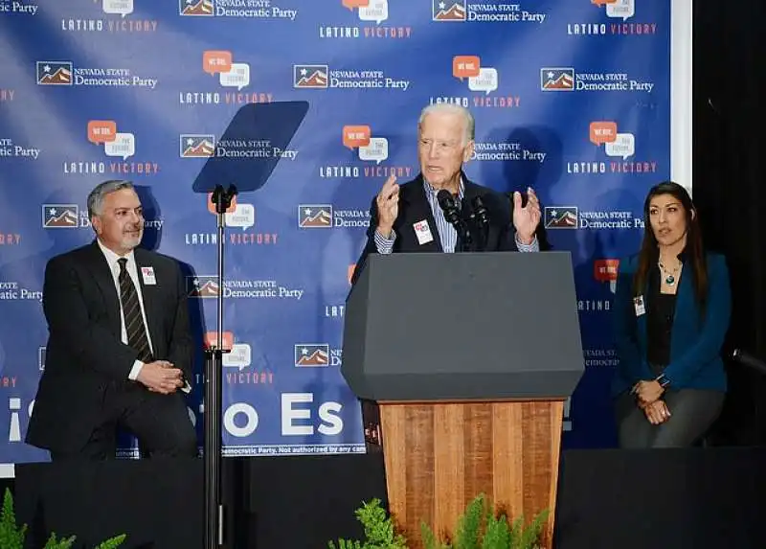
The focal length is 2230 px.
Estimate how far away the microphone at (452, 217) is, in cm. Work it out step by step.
Edge pixels: (443, 189), (468, 250)
Real size across the view: about 17.0 cm
Size in the image = sqrt((468 - 443)^2 + (250 - 189)^2) = 66 px
Depth = focal length * real size / size in the image = 2230 * 17.0 / 66 = 574.4 cm
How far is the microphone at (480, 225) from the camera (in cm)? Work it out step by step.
Edge pixels: (477, 196), (483, 249)
Real size across the view: about 14.2 cm
Size in the image = sqrt((483 - 477)^2 + (249 - 196)^2) = 53 px
Depth = focal length * real size / size in the image = 2230 * 14.2 / 53 = 597.5 cm
